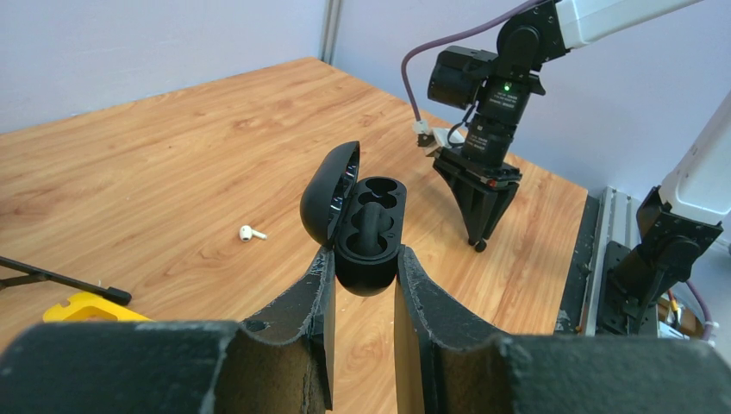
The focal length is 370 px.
Input: Is the camera closer to the spot at pixel x=575, y=256 than to the spot at pixel x=128, y=200?
Output: no
Input: Depth of the spot at pixel x=85, y=98 from the viewer? Roughly is fine.
Output: 540 mm
Input: Give me the depth of the spot at pixel x=409, y=139. Roughly is fine.
Output: 715 mm
